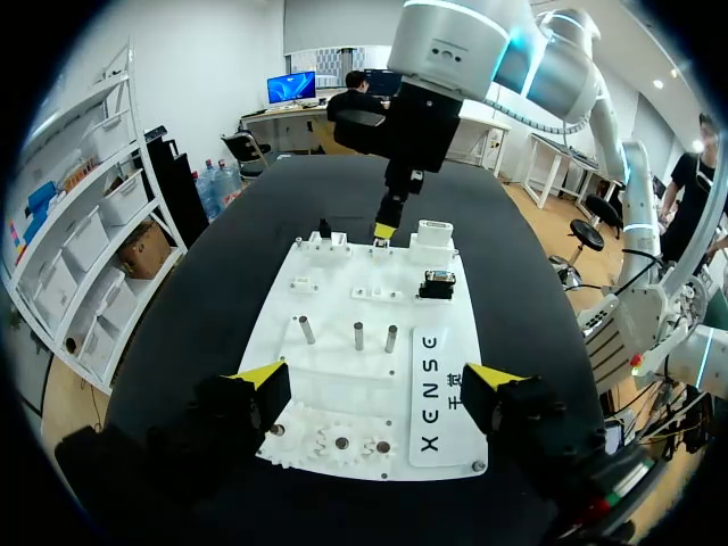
- nearer the camera? the spot at (x=494, y=408) or the board at (x=340, y=394)
- the spot at (x=494, y=408)
- Distance of the spot at (x=353, y=334) from the lens?
- 246 mm
- Depth to the spot at (x=313, y=399), please.
- 198 mm
- If I'm looking through this camera, how far away is the spot at (x=272, y=98)?
- 2186 mm
- Depth-wise, how much farther is the spot at (x=529, y=179) than the spot at (x=478, y=370)?
- 2270 mm
- Need depth of the spot at (x=259, y=354) from the camera.
- 226 mm
